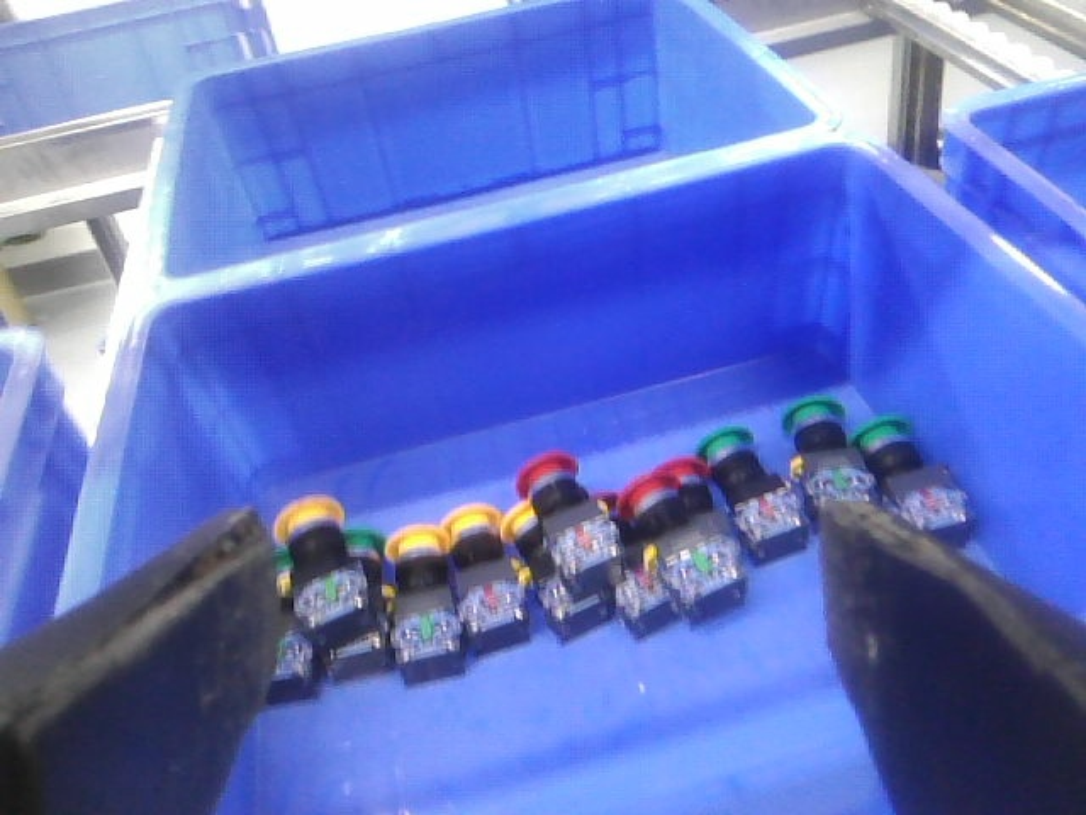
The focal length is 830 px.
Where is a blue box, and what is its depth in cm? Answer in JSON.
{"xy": [292, 148], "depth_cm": 73.0}
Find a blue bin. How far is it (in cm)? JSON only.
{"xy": [654, 304], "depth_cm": 52.4}
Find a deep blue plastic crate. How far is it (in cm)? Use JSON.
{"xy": [43, 449], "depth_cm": 41.0}
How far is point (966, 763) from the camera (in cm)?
7.8
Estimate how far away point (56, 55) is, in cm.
127.5
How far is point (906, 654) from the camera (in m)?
0.09
